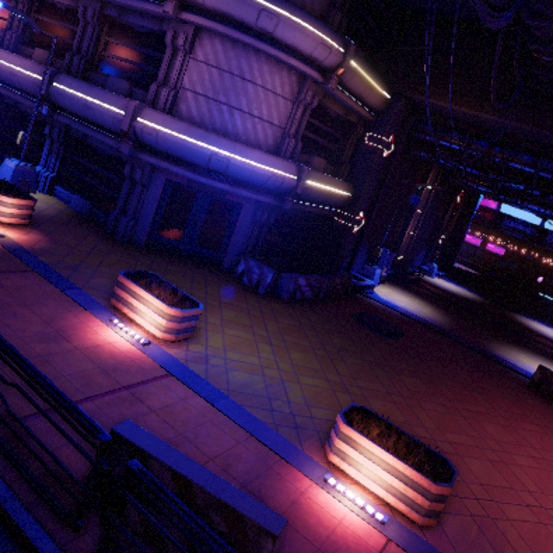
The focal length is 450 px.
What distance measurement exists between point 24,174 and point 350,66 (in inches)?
505

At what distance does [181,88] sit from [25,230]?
648 centimetres

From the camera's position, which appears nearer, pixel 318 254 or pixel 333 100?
pixel 333 100

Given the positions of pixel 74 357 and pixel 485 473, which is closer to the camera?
pixel 74 357

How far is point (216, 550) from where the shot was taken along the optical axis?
453 centimetres

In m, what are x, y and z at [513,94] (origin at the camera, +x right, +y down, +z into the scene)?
(9.36, -7.21, 16.12)

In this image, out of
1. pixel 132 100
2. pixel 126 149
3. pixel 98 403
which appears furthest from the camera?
pixel 132 100

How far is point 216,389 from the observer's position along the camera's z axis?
372 inches

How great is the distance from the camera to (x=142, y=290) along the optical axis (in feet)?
35.6

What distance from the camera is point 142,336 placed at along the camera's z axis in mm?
10533

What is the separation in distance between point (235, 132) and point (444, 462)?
1178cm

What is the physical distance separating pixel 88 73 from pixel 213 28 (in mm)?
6408

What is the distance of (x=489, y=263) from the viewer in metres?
62.4

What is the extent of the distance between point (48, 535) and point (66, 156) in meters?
16.2

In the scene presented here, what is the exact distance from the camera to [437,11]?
56.4ft

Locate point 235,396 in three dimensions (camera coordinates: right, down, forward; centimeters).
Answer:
(-75, 238, 946)

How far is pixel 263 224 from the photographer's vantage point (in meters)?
17.4

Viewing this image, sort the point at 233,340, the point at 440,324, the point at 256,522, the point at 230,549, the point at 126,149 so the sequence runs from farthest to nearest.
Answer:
the point at 440,324 → the point at 126,149 → the point at 233,340 → the point at 256,522 → the point at 230,549

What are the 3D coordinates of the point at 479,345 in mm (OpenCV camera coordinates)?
(9320, 3105, 19739)

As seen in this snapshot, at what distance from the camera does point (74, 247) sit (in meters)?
14.5

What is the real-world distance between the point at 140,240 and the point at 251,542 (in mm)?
12720

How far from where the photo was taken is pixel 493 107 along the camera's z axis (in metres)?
16.4

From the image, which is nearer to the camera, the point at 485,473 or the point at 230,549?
the point at 230,549
